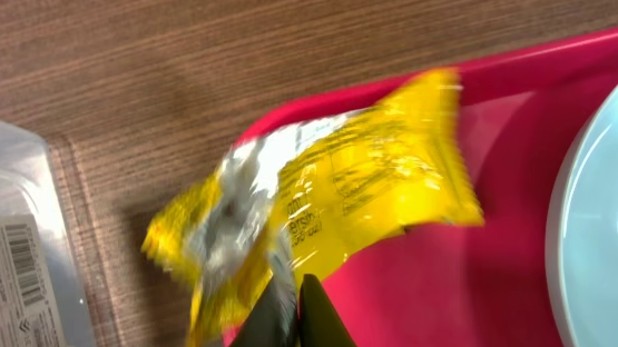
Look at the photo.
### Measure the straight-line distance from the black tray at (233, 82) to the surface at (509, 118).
I can't answer that: there isn't a black tray in the photo.

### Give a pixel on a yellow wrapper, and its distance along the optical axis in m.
(353, 186), 0.122 m

